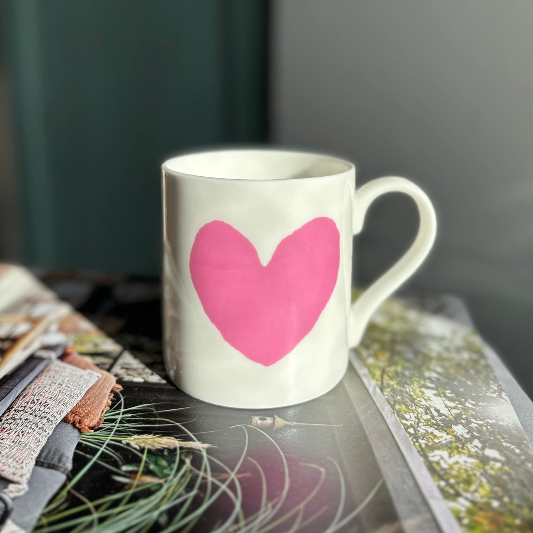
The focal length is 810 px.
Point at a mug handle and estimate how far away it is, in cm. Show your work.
Position in the image: (404, 262)
Opposite edges: (356, 345), (409, 180)
Size in pixels = sqrt((409 - 356)**2 + (345 - 180)**2) = 173 px
Physical size ~ 7.2 cm
Depth = focal length * physical size / size in pixels = 810 * 7.2 / 173 = 33.7 cm
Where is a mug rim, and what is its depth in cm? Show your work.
Position in the image: (260, 150)
Opposite edges: (162, 163), (354, 165)
Size in pixels = sqrt((354 - 162)**2 + (165 - 163)**2) = 192 px
Physical size ~ 8.3 cm
Depth = focal length * physical size / size in pixels = 810 * 8.3 / 192 = 35.0 cm
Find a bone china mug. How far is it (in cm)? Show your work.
Position in the image: (269, 273)
Opposite edges: (222, 405), (312, 153)
Size in pixels = sqrt((312 - 222)**2 + (405 - 153)**2) = 268 px
Physical size ~ 10.2 cm
Depth = focal length * physical size / size in pixels = 810 * 10.2 / 268 = 30.8 cm
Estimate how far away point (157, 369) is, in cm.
34.9
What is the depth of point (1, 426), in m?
0.304
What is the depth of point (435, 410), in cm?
32.3
